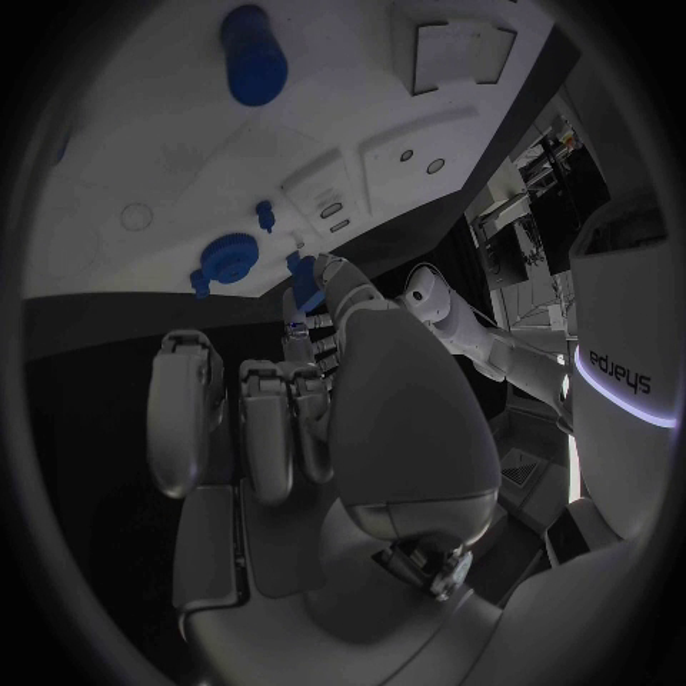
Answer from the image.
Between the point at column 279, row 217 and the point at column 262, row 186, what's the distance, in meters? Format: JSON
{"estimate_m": 0.046}
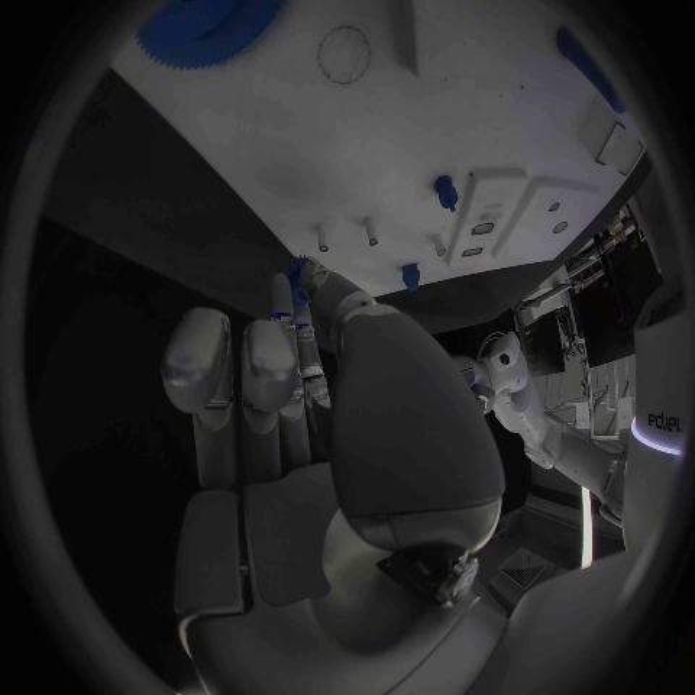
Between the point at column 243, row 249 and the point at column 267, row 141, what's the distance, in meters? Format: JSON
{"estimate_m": 0.094}
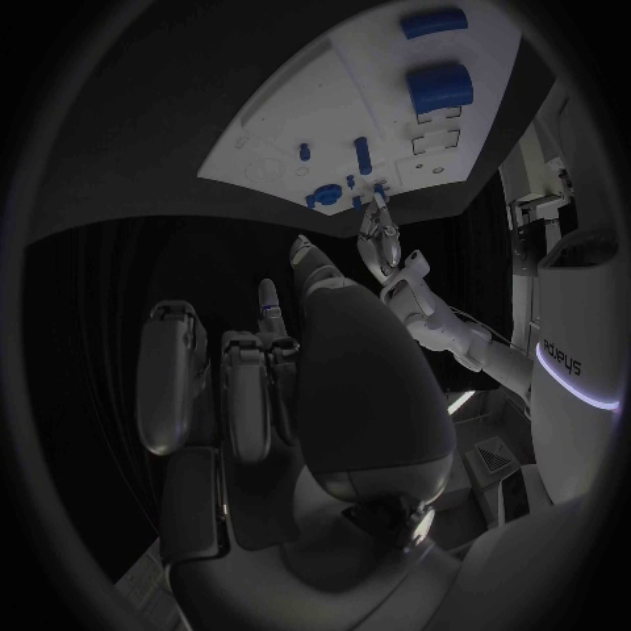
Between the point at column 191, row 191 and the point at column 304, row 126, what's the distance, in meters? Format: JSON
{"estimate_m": 0.211}
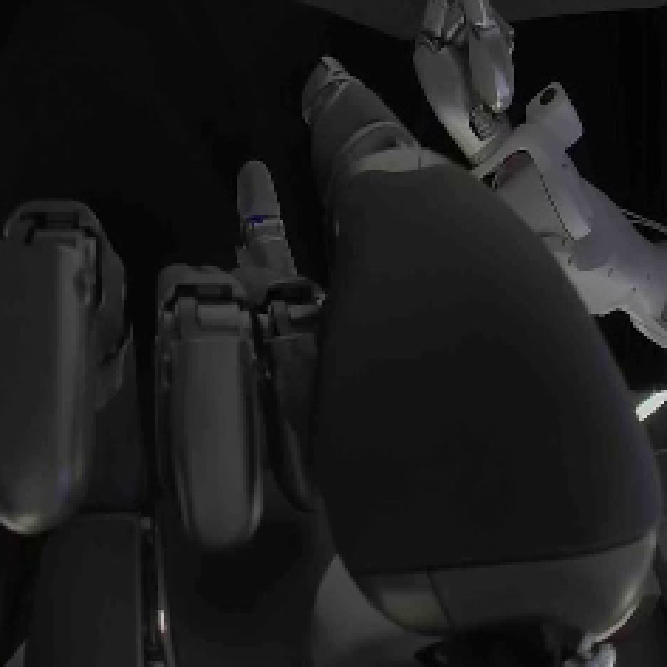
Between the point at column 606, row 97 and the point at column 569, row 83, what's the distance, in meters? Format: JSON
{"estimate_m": 0.154}
